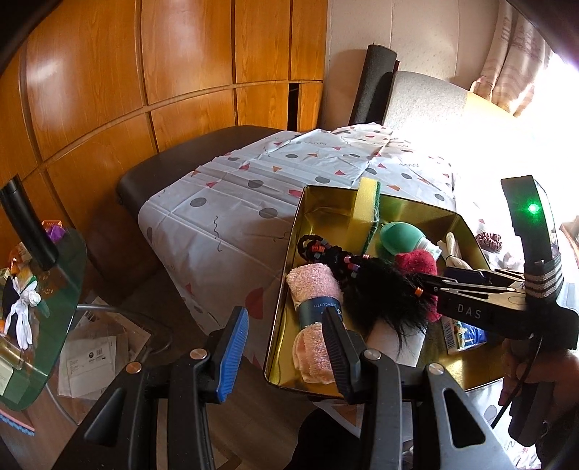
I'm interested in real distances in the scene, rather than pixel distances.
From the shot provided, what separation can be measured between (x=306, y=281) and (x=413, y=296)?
0.111 metres

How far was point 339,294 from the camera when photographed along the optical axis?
0.712ft

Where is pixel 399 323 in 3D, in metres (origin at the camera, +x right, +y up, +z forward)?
(0.116, -0.071, 0.196)

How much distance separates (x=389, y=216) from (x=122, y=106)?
77.8cm

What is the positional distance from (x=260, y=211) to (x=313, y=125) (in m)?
1.217

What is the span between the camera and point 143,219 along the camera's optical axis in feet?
1.255

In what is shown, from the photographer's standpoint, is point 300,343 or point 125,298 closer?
point 300,343

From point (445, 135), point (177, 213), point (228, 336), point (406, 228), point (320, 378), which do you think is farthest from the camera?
point (445, 135)

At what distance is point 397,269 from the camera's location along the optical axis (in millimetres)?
212

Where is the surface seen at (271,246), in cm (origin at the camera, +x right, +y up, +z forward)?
(-1.8, 0.9, 30.7)

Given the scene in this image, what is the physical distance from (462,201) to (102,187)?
1.057m

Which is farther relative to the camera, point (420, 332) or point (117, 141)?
point (117, 141)

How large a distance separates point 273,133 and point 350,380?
0.765 metres

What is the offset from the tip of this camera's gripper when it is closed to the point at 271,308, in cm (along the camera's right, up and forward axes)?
(-1.5, -2.7, 11.1)

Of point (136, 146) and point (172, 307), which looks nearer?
point (136, 146)

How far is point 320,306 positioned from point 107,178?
73.7 centimetres

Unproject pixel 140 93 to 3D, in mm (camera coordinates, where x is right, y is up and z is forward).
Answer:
(-455, 502, 452)

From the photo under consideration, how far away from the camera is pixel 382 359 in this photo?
7.0 cm

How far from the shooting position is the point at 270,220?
0.346m

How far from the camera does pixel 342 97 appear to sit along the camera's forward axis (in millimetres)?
1161

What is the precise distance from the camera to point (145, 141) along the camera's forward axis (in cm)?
56.9

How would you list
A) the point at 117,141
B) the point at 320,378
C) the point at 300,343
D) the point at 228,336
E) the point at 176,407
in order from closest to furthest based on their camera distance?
the point at 176,407
the point at 228,336
the point at 320,378
the point at 300,343
the point at 117,141

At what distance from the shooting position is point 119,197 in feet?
1.911

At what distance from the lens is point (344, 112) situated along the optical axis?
121.6 cm

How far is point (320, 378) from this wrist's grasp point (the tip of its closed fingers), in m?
0.082

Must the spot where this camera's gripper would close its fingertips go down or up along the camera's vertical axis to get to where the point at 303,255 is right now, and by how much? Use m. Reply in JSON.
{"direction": "up", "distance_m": 0.031}

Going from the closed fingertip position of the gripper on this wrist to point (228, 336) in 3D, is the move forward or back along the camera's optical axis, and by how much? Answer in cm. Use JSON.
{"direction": "back", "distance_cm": 4.1}
